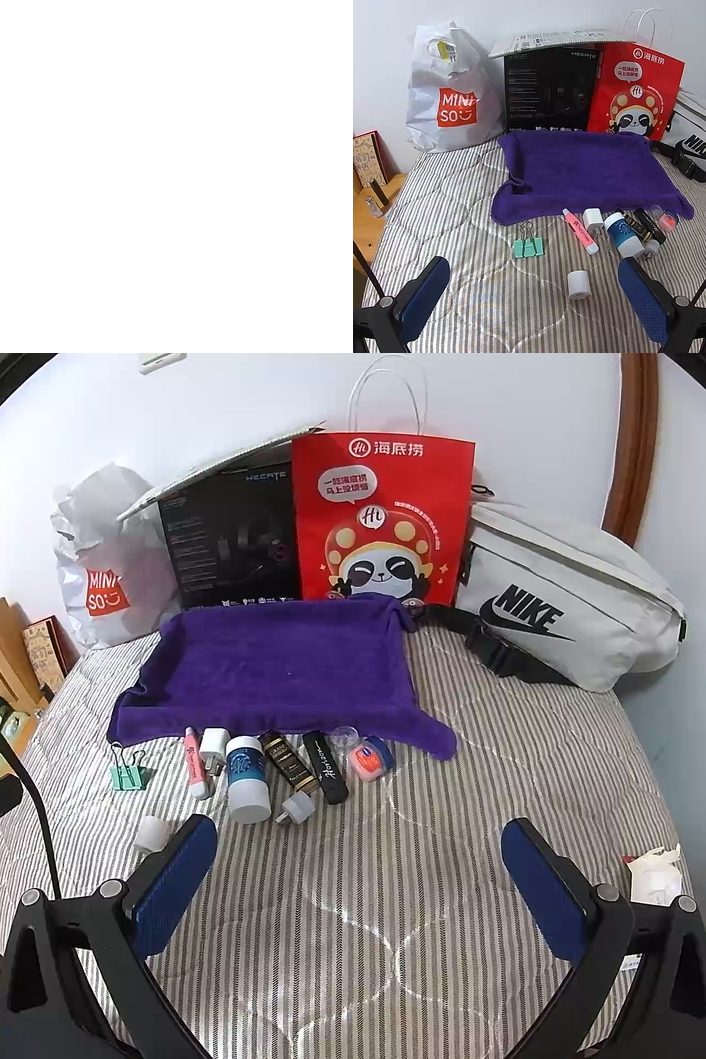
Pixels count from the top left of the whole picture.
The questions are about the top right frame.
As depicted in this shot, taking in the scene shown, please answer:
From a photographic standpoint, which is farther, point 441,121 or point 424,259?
point 441,121

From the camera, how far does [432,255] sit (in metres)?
0.269

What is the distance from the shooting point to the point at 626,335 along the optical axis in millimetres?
175

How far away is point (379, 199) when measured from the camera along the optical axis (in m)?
0.536

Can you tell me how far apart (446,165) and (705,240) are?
23.03 inches

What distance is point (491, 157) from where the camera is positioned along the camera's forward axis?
45.2 centimetres

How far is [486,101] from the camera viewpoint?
402 mm

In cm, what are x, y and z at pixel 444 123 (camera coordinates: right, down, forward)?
(-18.0, -11.8, 39.6)

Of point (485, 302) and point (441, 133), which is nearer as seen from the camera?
point (485, 302)

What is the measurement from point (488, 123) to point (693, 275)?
0.528 m

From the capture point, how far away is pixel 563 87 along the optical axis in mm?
434

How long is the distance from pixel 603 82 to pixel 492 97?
253 millimetres

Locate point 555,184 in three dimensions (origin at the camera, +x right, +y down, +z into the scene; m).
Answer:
(0.048, 0.015, 0.376)

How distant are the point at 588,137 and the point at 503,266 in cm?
35.0

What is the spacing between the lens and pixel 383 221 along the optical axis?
0.510 metres

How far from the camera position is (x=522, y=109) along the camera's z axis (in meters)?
0.470

